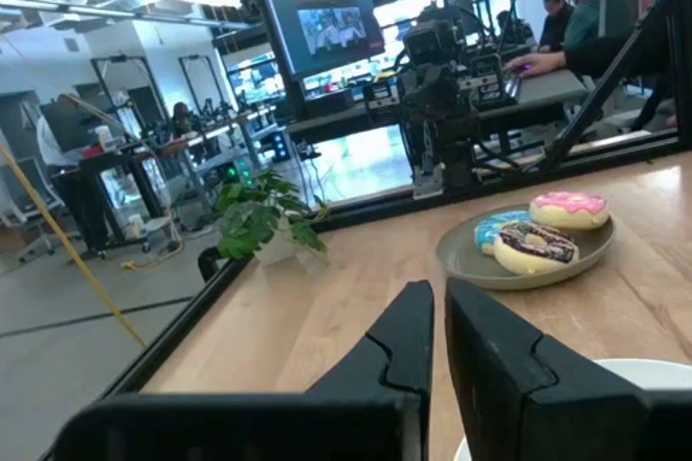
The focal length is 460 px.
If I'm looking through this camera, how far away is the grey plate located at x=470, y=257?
52.4 centimetres
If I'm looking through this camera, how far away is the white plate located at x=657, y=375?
28.7 centimetres
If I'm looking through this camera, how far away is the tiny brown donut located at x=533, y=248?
44.0 centimetres
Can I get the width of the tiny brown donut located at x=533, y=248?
7.7 centimetres
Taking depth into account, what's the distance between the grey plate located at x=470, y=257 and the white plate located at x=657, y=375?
25.5 centimetres
